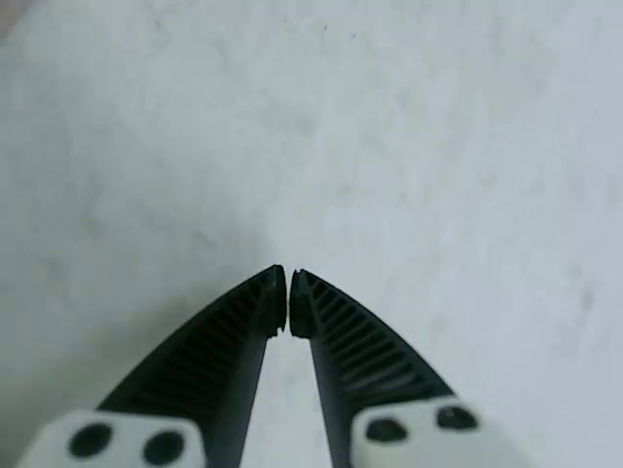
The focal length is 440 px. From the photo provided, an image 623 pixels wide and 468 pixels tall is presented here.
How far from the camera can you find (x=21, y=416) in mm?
141

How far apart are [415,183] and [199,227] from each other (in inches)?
3.58

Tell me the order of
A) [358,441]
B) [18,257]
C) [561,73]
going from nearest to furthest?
1. [358,441]
2. [18,257]
3. [561,73]

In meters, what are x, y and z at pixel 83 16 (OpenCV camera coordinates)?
(-0.078, -0.074, 0.155)

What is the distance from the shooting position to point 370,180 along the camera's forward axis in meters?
0.180

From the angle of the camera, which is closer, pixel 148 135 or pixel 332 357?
pixel 332 357

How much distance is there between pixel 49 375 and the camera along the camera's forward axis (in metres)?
0.144

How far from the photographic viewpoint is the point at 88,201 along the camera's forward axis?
0.497 ft

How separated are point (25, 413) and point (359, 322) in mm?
114

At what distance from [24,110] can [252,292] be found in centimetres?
10.1

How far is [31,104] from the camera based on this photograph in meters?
0.149

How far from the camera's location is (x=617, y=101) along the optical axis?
0.723ft

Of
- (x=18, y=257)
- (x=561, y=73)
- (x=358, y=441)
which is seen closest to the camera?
(x=358, y=441)

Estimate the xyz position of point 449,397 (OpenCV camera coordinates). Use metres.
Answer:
(0.028, 0.033, 0.087)

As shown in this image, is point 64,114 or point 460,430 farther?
point 64,114

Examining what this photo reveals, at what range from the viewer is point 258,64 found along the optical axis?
0.171m

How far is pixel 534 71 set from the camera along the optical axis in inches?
8.15

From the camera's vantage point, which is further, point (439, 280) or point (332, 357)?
point (439, 280)

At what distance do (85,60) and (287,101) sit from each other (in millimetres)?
73

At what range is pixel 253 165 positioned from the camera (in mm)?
168

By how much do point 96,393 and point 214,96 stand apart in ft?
0.366

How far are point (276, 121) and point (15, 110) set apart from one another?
0.089 m

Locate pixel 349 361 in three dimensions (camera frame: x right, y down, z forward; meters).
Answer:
(0.010, 0.029, 0.098)
